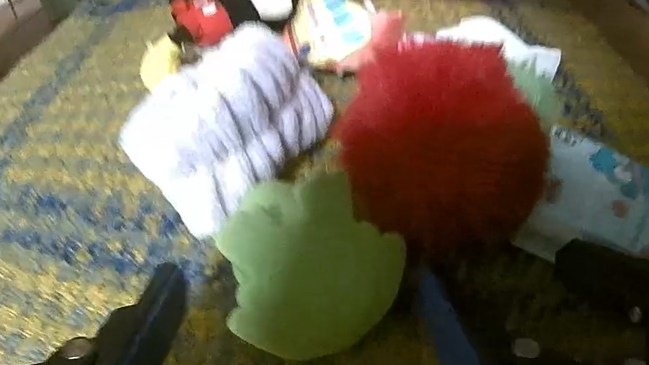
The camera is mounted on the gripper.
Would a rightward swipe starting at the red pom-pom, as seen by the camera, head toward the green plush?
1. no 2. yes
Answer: 1
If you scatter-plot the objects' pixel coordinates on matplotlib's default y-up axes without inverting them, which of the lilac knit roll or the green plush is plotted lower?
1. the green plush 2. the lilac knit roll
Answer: 2
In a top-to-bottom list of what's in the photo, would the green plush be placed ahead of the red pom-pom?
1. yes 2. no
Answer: 2
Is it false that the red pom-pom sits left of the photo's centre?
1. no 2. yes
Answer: 2
